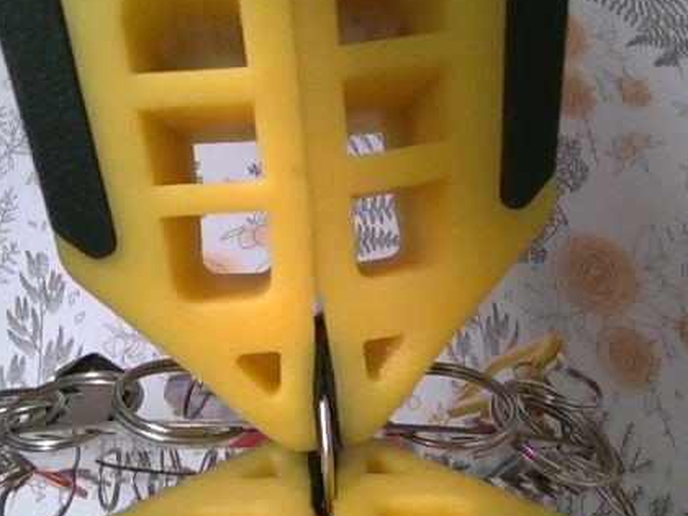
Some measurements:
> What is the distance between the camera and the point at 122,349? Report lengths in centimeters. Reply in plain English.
The camera is separated from the point at 122,349 by 28.6 centimeters.
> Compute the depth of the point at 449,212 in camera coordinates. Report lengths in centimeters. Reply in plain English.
The camera sees the point at 449,212 at a depth of 7.0 centimeters.
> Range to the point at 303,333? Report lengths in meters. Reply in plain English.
Relative to the camera, the point at 303,333 sits at a depth of 0.071 meters.
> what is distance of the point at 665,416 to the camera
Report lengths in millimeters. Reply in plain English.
The distance from the camera to the point at 665,416 is 302 millimeters.
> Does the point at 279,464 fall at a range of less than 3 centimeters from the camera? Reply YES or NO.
NO
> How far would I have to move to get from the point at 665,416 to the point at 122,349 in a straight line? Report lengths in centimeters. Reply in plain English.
The distance from the point at 665,416 to the point at 122,349 is 24.9 centimeters.
